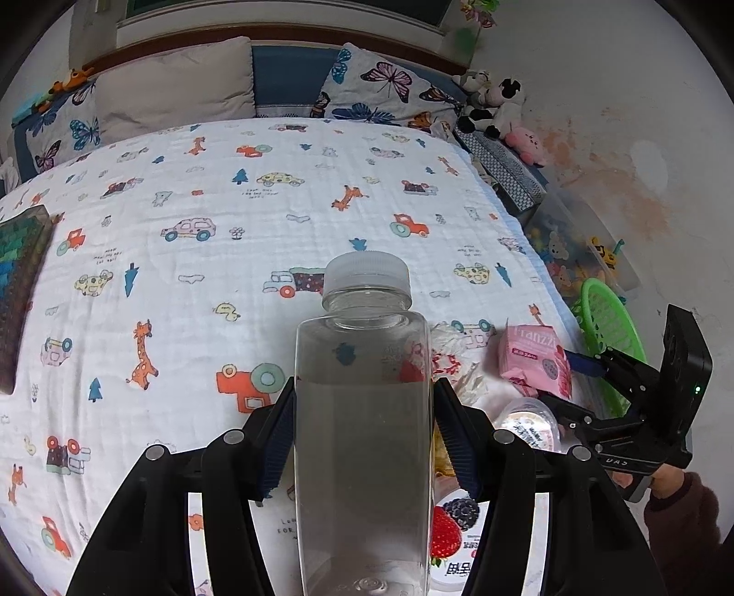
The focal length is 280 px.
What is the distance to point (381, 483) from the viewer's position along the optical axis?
0.083 meters

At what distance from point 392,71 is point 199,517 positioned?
124.9 cm

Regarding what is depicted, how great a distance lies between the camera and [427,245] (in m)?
0.278

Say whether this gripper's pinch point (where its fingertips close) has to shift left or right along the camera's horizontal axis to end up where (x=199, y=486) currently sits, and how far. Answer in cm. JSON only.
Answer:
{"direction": "left", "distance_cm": 4.8}

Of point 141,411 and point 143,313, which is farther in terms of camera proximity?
point 143,313

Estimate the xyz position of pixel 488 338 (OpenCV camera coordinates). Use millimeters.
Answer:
(110, 24, 239)

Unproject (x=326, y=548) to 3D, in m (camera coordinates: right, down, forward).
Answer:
(-0.014, 0.084, 0.074)

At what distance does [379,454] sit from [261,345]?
0.123 meters

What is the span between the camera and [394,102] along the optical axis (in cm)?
85.4

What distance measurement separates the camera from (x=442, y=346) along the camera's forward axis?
0.529ft

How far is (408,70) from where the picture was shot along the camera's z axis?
0.808m

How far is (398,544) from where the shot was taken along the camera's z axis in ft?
0.234

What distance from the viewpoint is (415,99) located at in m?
0.872

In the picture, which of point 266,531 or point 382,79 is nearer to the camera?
point 266,531

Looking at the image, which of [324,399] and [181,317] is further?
[181,317]

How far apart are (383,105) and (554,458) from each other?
3.728ft

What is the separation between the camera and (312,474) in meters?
0.088

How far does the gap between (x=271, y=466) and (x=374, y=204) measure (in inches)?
10.70

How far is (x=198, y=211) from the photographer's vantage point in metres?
0.223

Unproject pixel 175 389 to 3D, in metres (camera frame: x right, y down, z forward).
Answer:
(-0.124, 0.050, 0.148)

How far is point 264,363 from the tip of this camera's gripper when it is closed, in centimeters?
8.1

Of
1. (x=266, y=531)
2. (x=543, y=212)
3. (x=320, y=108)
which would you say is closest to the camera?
(x=266, y=531)

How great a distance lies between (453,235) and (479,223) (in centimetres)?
6.4

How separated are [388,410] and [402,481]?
26 millimetres

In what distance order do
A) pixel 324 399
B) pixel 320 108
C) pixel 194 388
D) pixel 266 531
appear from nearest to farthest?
pixel 324 399 < pixel 266 531 < pixel 194 388 < pixel 320 108

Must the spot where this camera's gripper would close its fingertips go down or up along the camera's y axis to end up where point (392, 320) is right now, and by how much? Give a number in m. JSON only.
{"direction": "up", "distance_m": 0.031}

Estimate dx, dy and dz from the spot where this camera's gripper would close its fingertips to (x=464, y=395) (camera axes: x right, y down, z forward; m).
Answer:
(0.059, 0.015, 0.025)
